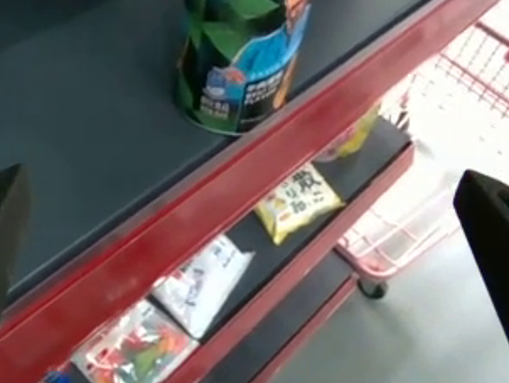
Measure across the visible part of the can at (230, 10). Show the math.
Real size ≈ 6.0 cm
Edge pixels: (188, 6), (305, 19)
Size in pixels = √((305 - 188)² + (19 - 6)²) = 118 px
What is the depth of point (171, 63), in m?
0.350
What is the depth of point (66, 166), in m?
0.295
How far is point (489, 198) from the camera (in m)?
0.120
